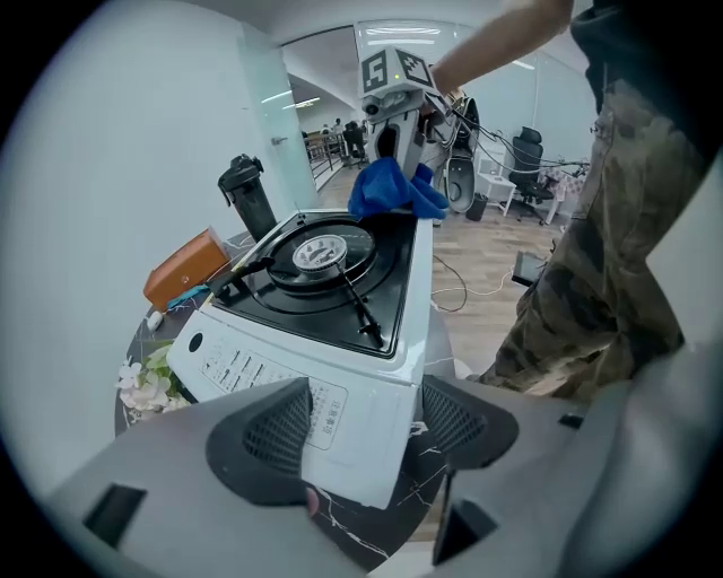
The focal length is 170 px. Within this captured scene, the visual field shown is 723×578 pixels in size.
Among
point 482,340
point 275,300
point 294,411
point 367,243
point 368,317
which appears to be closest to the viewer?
point 294,411

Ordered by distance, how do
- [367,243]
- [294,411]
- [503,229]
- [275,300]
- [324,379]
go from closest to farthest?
1. [294,411]
2. [324,379]
3. [275,300]
4. [367,243]
5. [503,229]

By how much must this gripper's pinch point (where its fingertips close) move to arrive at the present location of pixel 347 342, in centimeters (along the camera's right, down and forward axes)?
(-1.9, -1.6, 1.0)

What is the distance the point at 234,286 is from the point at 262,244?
0.281ft

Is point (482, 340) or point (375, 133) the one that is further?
point (482, 340)

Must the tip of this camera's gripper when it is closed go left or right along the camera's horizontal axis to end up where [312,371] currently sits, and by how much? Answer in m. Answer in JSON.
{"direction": "left", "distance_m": 0.043}

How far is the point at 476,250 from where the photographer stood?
53.63 inches

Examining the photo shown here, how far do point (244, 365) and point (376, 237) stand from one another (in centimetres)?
18.9

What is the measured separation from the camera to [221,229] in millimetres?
1046

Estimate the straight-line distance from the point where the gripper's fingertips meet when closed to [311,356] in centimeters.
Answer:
4.6

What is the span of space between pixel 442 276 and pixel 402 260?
118.3 centimetres

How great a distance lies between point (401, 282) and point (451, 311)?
1026 millimetres

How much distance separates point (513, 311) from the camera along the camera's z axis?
937 mm

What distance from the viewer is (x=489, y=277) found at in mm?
1150

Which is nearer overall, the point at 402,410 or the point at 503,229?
the point at 402,410

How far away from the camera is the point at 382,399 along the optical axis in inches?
3.69

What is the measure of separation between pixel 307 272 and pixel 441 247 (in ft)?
4.96

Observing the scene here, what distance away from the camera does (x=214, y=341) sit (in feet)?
0.43

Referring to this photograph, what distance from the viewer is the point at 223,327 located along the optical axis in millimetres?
140

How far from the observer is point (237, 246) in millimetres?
438

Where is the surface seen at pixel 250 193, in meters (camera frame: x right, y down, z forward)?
(-0.244, -0.212, 0.299)

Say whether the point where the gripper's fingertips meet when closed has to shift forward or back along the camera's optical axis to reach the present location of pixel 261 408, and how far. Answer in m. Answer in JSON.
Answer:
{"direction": "back", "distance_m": 0.058}

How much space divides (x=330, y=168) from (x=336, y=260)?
4.80 metres

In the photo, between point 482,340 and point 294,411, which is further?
point 482,340

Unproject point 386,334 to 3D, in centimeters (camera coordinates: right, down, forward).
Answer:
(1.7, 3.1, 12.1)

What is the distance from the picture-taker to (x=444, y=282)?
1.17 metres

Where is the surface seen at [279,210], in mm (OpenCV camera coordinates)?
(-910, -886, 1645)
